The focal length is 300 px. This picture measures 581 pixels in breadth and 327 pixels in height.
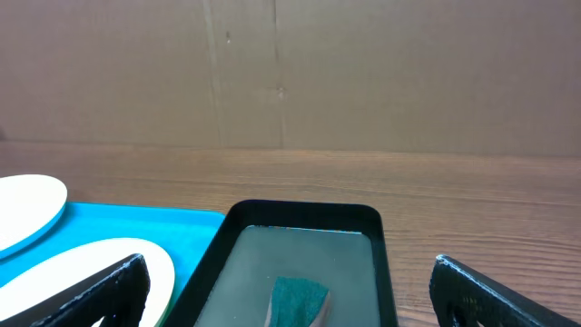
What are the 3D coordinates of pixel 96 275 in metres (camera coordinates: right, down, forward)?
(-0.050, 0.029, 0.076)

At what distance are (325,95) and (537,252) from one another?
1.332 feet

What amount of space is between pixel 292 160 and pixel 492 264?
36.7cm

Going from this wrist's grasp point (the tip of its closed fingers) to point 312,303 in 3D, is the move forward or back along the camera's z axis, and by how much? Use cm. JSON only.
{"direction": "forward", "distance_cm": 16.6}

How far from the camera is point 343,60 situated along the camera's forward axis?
1.821 ft

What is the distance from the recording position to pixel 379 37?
528 millimetres

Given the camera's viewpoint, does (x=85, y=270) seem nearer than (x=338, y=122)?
Yes

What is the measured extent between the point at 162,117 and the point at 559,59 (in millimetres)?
774

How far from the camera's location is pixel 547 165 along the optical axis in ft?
1.690

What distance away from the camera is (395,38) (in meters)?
0.522

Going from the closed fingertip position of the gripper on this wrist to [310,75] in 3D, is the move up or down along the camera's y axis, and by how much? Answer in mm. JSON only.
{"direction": "up", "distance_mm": 205}

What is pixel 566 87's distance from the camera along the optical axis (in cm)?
50.1

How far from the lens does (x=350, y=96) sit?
579mm

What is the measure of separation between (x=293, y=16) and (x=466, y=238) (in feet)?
1.497

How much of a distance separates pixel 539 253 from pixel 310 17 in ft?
1.604

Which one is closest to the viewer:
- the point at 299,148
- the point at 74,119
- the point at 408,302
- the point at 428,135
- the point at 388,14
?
the point at 408,302

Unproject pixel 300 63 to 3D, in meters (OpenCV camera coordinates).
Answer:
(0.024, -0.193, 0.572)

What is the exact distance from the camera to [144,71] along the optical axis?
0.646m

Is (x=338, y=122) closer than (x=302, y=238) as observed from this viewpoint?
No

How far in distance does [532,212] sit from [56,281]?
1.971 feet

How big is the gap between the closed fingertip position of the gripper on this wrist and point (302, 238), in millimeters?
287

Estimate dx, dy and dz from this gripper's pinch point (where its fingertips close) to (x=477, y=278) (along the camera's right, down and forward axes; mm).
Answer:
(48, -5, -21)

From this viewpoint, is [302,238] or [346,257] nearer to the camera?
[346,257]

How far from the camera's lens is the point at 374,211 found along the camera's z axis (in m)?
0.352

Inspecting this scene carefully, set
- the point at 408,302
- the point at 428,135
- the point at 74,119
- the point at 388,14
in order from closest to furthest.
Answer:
the point at 408,302
the point at 388,14
the point at 428,135
the point at 74,119

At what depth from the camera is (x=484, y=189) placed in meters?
0.461

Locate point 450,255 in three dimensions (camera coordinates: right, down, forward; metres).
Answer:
(0.188, 0.108, 0.338)
